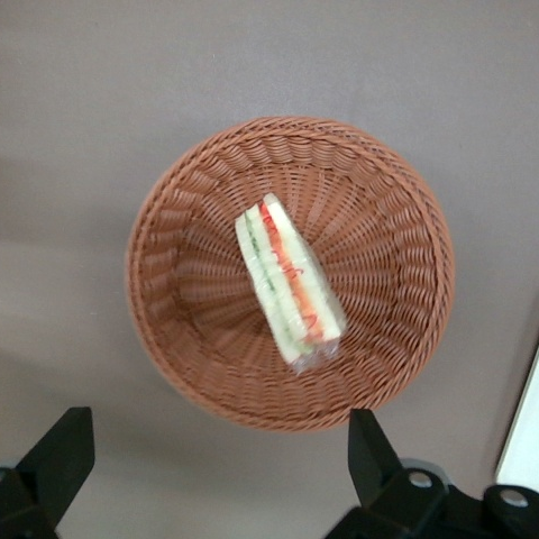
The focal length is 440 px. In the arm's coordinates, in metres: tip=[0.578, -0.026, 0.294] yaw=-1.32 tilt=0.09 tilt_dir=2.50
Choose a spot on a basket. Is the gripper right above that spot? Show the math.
Basket: pixel (389, 236)
Going straight down, the gripper lands at: (257, 285)
Offset right in the image ≈ 0.121 m
Offset up in the image ≈ 0.030 m
Image right, in the arm's axes = (cos(yaw), sin(yaw)) = (cos(-1.32), sin(-1.32)) = (0.248, -0.969)
Image up, in the arm's axes = (-sin(yaw), cos(yaw)) = (0.969, 0.248)
Move = offset right × image right + offset up × image up = 0.121 × (0.248, -0.969) + 0.030 × (0.969, 0.248) = (0.059, -0.110) m
Target = tip + move = (0.578, -0.026) + (0.059, -0.110) = (0.637, -0.136) m
Length of the move = √(0.059² + (-0.110)²) = 0.125 m
Lined up (within 0.02 m)? 0.125 ≥ 0.02, so no
